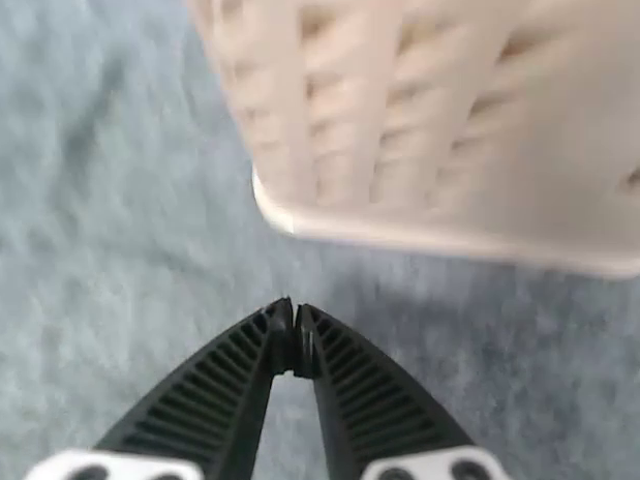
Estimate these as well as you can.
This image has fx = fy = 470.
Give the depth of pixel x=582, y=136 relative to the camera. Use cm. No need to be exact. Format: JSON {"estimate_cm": 9}
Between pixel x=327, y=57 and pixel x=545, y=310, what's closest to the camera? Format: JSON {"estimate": "pixel x=327, y=57"}
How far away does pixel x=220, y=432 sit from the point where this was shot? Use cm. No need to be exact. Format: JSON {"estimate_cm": 8}
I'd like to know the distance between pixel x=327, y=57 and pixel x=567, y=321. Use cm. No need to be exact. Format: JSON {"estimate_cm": 12}
